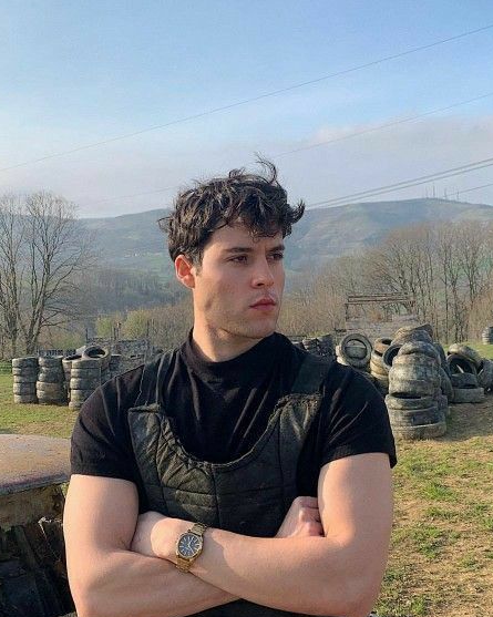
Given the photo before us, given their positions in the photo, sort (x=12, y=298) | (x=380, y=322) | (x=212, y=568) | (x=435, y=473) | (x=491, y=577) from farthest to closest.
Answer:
1. (x=12, y=298)
2. (x=380, y=322)
3. (x=435, y=473)
4. (x=491, y=577)
5. (x=212, y=568)

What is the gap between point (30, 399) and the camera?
20.0m

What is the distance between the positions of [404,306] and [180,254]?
36.6m

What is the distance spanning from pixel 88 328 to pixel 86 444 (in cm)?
4879

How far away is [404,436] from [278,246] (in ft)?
33.6

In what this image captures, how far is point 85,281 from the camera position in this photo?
5723 centimetres

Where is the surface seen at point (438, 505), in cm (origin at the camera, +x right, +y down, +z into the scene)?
(214, 220, 808)

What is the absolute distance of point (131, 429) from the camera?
1.84m

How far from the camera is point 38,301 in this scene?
4747 centimetres

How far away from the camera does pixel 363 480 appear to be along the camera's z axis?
170cm

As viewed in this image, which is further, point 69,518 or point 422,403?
point 422,403

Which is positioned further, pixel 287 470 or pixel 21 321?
pixel 21 321

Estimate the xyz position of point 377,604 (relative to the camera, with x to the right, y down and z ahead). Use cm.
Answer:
(99, 224, 548)

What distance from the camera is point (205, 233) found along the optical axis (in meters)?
1.89

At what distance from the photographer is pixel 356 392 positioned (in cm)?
178

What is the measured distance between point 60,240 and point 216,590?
5185 cm

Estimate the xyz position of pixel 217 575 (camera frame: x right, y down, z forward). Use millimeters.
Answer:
(-65, 606, 1639)

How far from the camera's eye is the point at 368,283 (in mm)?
56897

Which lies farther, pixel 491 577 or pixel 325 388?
pixel 491 577

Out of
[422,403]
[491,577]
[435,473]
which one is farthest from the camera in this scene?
[422,403]

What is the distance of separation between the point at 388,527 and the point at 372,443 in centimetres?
20

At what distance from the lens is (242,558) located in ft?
5.37

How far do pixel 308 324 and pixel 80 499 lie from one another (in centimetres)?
4795
